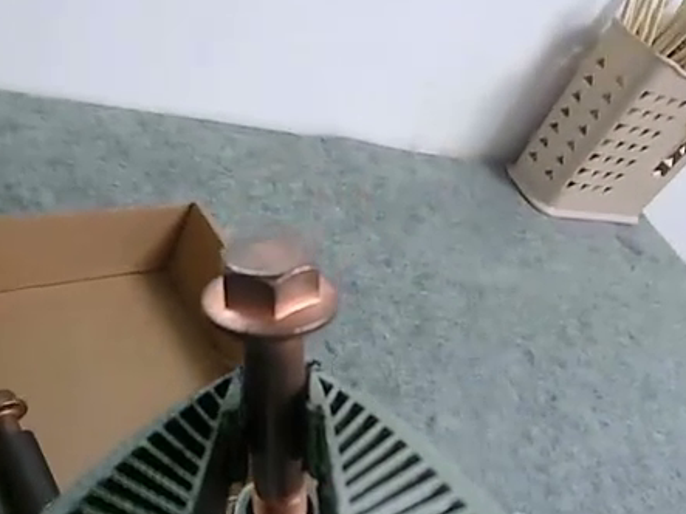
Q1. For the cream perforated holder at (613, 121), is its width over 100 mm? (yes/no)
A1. Yes

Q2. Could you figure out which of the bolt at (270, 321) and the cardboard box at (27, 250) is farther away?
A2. The cardboard box

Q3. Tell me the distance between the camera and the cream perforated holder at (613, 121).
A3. Approximately 576 mm

